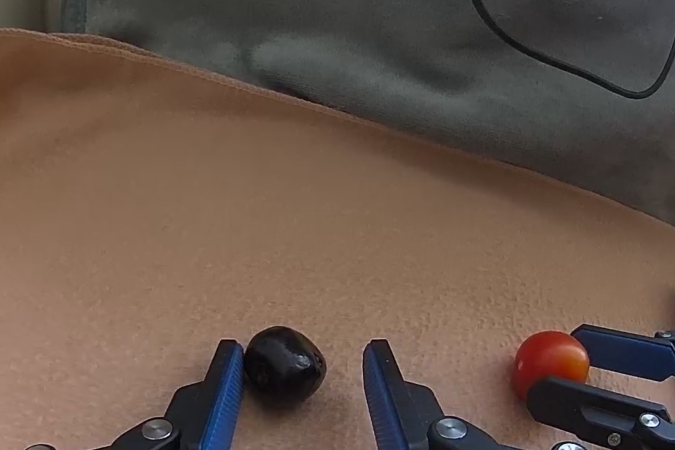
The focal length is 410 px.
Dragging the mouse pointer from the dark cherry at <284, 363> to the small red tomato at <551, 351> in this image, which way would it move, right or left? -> right
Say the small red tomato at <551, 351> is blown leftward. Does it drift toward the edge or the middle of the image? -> the middle
